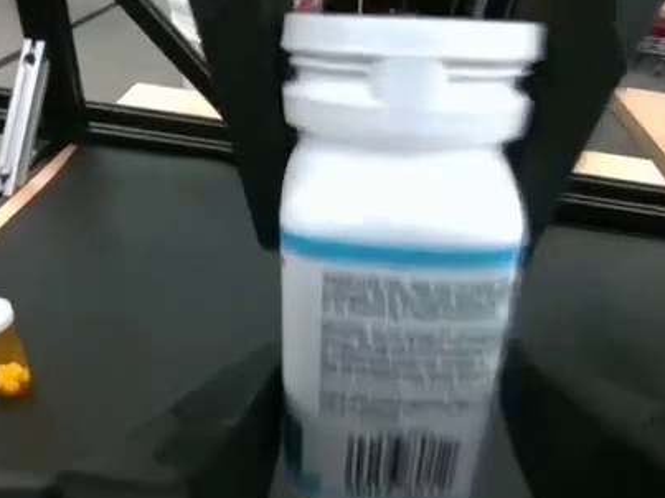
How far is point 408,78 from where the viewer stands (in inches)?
2.86

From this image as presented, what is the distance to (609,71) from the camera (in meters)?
0.079

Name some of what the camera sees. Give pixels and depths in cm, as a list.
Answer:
- white bottle [405, 299]: 7.8 cm

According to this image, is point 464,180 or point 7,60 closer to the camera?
point 464,180

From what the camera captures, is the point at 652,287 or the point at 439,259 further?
the point at 652,287

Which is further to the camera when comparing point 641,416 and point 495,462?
point 495,462

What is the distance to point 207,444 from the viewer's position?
0.063 meters

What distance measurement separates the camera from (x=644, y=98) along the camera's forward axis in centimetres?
45.4

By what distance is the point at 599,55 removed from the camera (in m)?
0.078

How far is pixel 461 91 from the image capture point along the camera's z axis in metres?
0.074

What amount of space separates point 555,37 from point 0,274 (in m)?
0.443

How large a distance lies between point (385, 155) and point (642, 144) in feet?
1.317

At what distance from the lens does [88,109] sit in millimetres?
591

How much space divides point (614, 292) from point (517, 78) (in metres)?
0.463

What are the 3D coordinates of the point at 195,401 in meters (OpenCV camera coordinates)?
(-0.019, 0.022, 0.075)

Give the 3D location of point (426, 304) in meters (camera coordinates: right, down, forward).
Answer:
(0.014, 0.008, 0.078)

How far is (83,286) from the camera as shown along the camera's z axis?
41.0 centimetres
